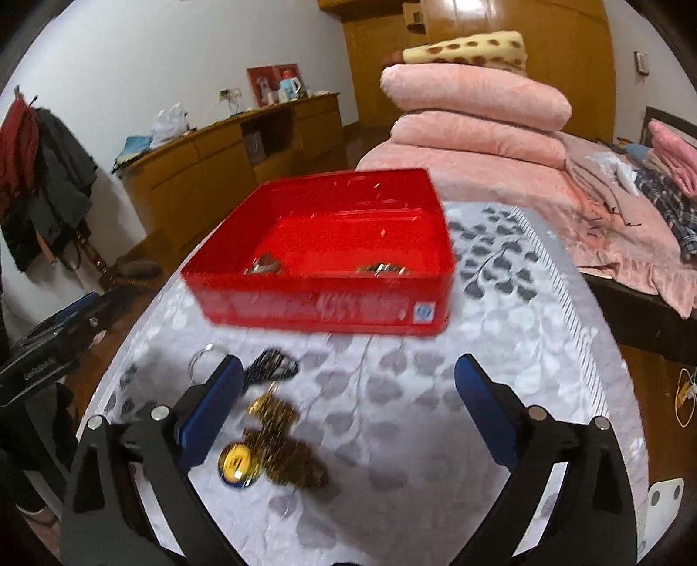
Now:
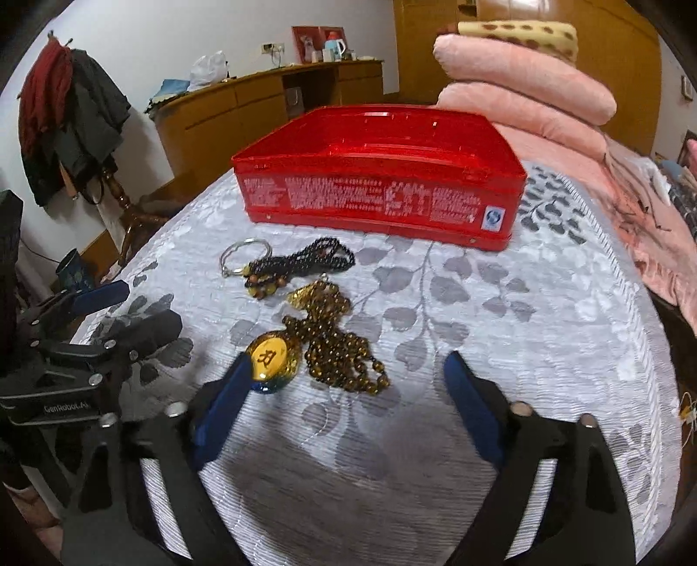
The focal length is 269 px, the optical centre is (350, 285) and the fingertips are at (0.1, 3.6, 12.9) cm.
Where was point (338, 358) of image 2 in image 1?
[290, 462]
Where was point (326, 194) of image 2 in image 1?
[267, 305]
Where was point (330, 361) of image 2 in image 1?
[284, 464]
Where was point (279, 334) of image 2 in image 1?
[242, 445]
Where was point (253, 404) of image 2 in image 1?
[231, 497]
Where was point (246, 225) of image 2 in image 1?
[207, 327]
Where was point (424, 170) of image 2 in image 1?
[350, 283]
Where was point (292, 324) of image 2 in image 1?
[250, 436]
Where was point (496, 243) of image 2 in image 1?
[433, 329]
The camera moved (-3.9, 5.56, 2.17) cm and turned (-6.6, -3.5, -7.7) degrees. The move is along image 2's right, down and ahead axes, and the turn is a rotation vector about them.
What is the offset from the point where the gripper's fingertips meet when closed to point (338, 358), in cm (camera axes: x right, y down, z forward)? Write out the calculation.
Match in image 1: (290, 462)
Lens distortion: too large to triangulate
Depth ≈ 13.9 cm
Right of the camera = (x - centre x) · depth / focal length = (338 - 350) · 13.9 / 269 = -0.6 cm
Down from the camera = (y - centre y) · depth / focal length = (358 - 285) · 13.9 / 269 = 3.8 cm
Offset = (right, down, depth) - fingertips = (-0.6, 3.8, 13.9) - (0.1, 3.6, 12.9) = (-0.7, 0.2, 1.0) cm
Is that point where the fingertips would close? maybe
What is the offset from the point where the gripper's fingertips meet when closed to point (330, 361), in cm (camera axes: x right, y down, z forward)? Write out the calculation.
Match in image 1: (284, 464)
Lens distortion: too large to triangulate
Depth ≈ 13.9 cm
Right of the camera = (x - centre x) · depth / focal length = (330 - 350) · 13.9 / 269 = -1.0 cm
Down from the camera = (y - centre y) · depth / focal length = (361 - 285) · 13.9 / 269 = 3.9 cm
Offset = (right, down, depth) - fingertips = (-1.0, 3.9, 13.9) - (0.1, 3.6, 12.9) = (-1.1, 0.3, 1.0) cm
Is that point where the fingertips would close? maybe
